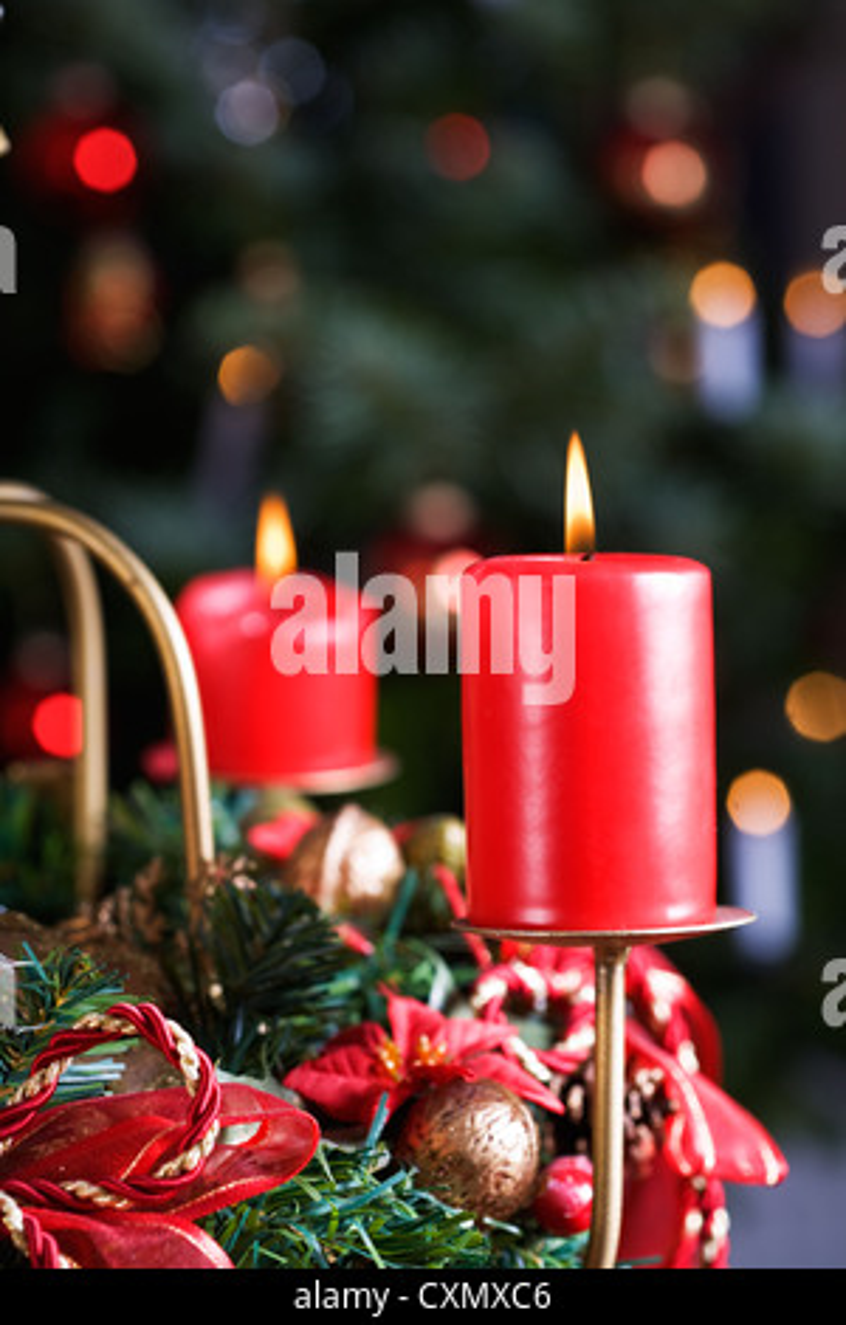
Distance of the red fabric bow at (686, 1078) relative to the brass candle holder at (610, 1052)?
81 mm
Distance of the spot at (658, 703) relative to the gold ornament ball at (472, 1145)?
101 mm
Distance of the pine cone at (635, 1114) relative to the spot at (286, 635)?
179 mm
